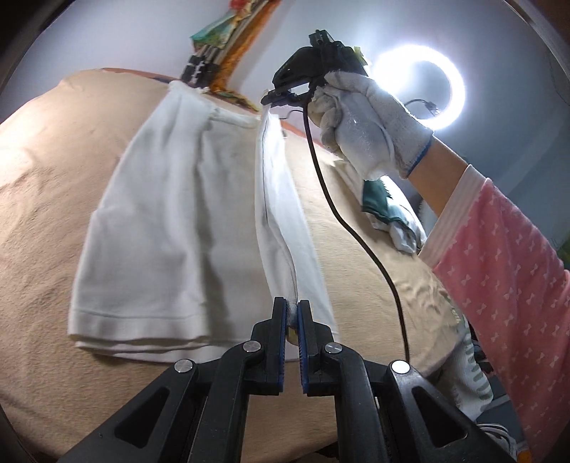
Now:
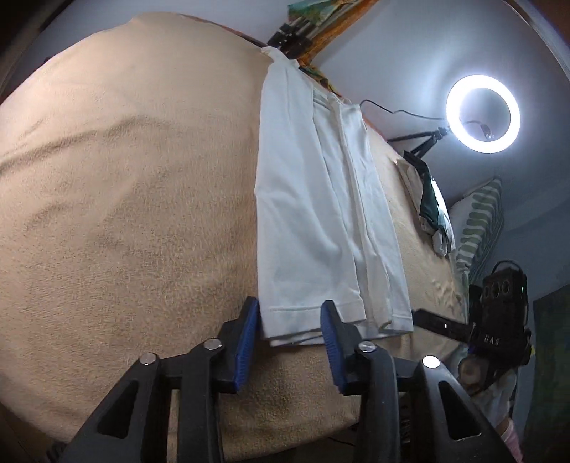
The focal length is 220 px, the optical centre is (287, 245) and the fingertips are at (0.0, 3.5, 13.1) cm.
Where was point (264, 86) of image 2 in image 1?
[150, 117]
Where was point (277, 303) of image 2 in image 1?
[77, 305]
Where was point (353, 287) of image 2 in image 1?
[194, 295]
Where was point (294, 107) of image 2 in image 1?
[171, 127]
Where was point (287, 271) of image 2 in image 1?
[102, 278]
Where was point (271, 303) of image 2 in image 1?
[74, 304]
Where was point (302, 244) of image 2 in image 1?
[137, 252]
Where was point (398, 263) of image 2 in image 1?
[310, 264]
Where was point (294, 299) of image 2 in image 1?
[103, 305]
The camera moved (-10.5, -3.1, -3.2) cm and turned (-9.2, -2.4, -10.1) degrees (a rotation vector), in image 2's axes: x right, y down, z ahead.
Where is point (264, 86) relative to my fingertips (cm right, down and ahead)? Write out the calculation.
Same point in image 1: (150, 117)
Lens distortion: too large to triangulate
Estimated depth ≈ 20.6 cm
Right of the camera ≈ -2.7 cm
Down from the camera ≈ -18.6 cm
Offset = (right, down, depth) - fingertips = (-2.7, -18.6, 20.6) - (0.0, 3.5, 13.1) = (-2.7, -22.1, 7.5) cm
If I closed now, would that point be between the fingertips? no
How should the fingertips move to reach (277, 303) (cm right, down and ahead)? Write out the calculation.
Same point in image 1: (77, 305)
Lens distortion: too large to triangulate
Estimated depth ≈ 12.1 cm
Right of the camera = (x - centre x) · depth / focal length = (277 - 287) · 12.1 / 220 = -0.6 cm
Down from the camera = (y - centre y) · depth / focal length = (303 - 245) · 12.1 / 220 = 3.2 cm
Offset = (right, down, depth) - fingertips = (-0.6, 3.2, 12.1) - (0.0, 3.5, 13.1) = (-0.6, -0.3, -1.0) cm
If I closed now, would that point be between the fingertips? yes
